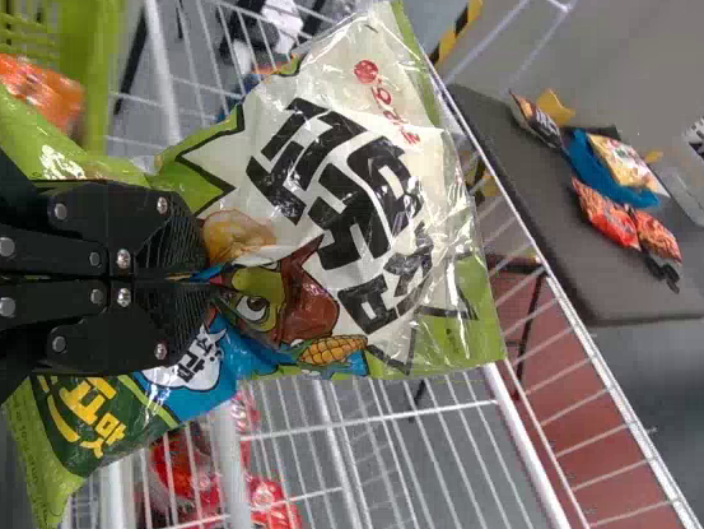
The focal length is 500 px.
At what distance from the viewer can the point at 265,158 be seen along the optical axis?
0.631ft

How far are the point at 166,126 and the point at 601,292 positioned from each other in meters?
0.990

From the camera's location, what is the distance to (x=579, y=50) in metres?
1.606

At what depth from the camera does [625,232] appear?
130.2cm

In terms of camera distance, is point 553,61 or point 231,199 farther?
point 553,61

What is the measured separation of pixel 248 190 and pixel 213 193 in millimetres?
15

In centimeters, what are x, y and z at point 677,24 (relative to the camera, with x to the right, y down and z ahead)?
(101.1, -74.6, 150.6)

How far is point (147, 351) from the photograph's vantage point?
0.149 metres

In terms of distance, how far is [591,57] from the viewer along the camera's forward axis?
5.218 feet

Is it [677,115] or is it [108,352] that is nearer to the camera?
[108,352]

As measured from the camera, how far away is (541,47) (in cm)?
166.6

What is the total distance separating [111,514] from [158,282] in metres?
0.421

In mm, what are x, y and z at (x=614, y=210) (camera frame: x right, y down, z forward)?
(713, -146, 1327)

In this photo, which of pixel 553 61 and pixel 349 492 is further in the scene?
pixel 553 61

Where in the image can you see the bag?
[373, 226]

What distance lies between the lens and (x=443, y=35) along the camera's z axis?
215.9 cm

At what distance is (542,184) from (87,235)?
1.305 meters

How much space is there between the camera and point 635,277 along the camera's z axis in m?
1.239
